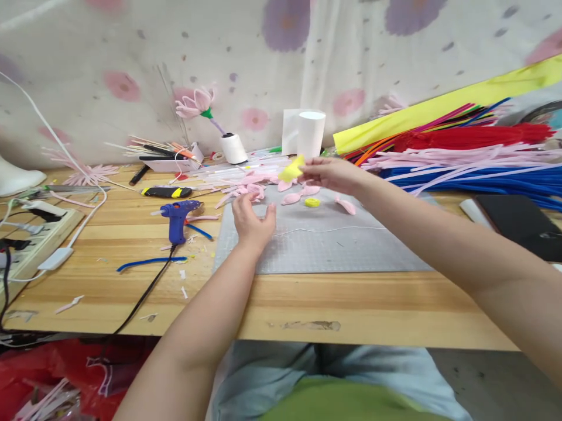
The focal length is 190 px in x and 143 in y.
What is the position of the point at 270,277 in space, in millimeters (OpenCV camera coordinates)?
(-18, 150, 311)

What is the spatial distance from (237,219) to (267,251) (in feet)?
0.329

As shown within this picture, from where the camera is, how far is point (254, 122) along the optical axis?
1.658 ft

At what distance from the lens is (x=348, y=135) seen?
1.668 feet

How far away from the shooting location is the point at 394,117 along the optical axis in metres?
0.489

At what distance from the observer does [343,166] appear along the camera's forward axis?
0.298m

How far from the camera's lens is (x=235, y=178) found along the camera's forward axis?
1.610 ft

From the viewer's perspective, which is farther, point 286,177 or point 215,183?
point 215,183

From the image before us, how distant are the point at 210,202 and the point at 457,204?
0.530 m

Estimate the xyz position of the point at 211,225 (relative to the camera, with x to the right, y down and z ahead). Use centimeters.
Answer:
(-15.2, 4.3, 39.2)

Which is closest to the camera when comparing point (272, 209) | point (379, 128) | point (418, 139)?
point (272, 209)

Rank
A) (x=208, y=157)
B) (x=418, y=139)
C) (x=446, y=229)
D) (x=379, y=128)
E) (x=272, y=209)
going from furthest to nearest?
(x=208, y=157) → (x=379, y=128) → (x=418, y=139) → (x=272, y=209) → (x=446, y=229)

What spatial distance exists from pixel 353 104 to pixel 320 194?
311mm

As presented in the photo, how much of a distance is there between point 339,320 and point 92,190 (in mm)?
741

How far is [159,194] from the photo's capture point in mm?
460

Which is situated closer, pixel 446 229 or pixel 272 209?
pixel 446 229

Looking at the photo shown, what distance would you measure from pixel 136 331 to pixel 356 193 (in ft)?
1.446

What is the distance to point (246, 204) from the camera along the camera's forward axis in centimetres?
31.1

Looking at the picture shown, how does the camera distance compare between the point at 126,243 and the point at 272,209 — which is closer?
the point at 272,209

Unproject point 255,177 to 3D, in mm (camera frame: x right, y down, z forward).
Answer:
(-65, -111, 460)

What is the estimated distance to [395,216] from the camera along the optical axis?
0.919ft

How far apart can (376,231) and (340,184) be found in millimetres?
150

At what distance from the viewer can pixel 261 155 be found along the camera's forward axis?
1.848 feet
